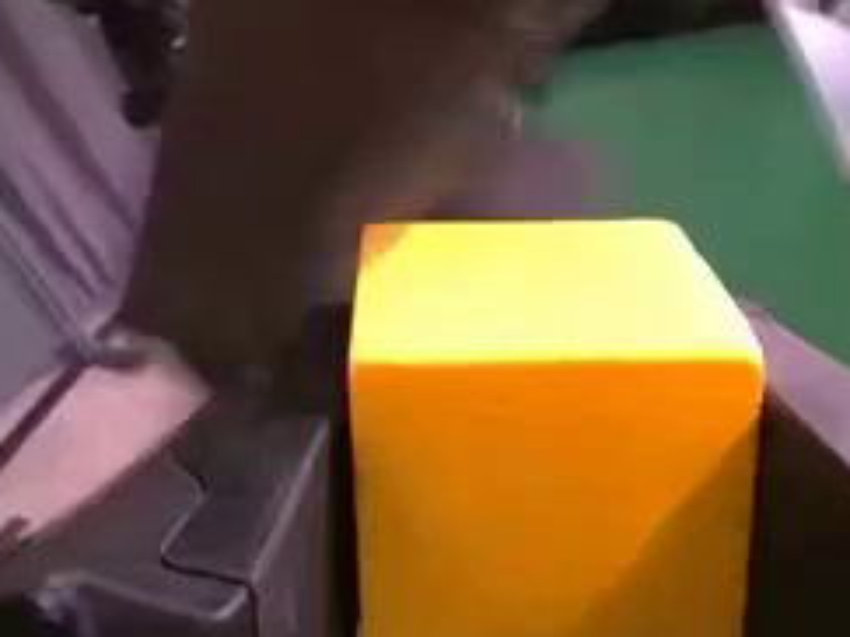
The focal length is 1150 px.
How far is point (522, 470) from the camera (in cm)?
8.2
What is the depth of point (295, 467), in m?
0.07
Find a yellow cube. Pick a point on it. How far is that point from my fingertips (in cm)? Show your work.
Where the fingertips would meet: pixel (546, 358), depth ≈ 10.9 cm
Yellow cube: pixel (557, 442), depth ≈ 8.2 cm
Ahead = object depth − fingertip depth = 8.2 − 10.9 = -2.7 cm
Right of the fingertips ≈ -0.2 cm
Down from the fingertips ≈ 0.1 cm
Straight-line distance = √(ahead² + right² + down²) = √((-2.7)² + (-0.2)² + 0.1²) = 2.7 cm
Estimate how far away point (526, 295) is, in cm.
9.1
